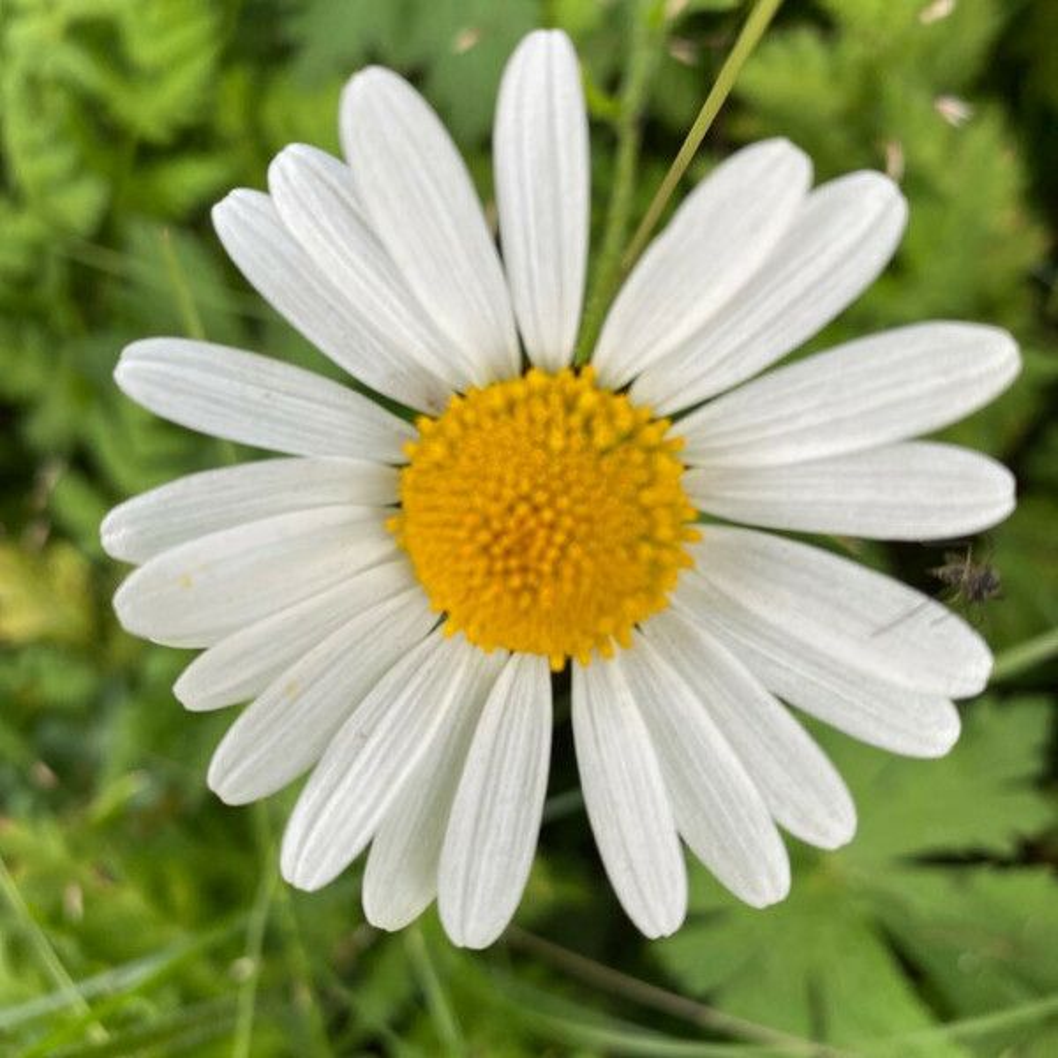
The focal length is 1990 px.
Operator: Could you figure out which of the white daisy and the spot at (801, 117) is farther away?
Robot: spot at (801, 117)
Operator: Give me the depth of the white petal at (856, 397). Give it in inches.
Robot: 3.9
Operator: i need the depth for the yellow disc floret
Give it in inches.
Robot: 4.0
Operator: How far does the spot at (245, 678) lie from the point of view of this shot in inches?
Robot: 4.2
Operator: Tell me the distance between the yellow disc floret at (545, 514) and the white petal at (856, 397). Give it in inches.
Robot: 0.7
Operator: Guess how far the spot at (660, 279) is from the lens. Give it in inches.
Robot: 3.9
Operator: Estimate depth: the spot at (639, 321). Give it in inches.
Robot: 4.0
